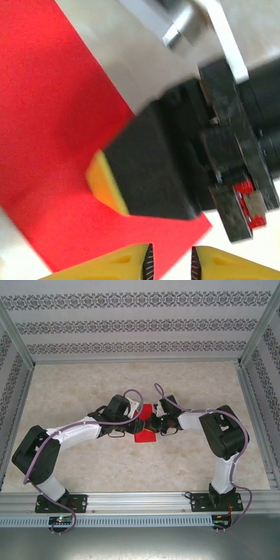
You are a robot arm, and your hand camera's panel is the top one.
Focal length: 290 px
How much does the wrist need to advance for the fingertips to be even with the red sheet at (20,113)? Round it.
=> ~9 cm
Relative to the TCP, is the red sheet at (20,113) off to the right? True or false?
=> False
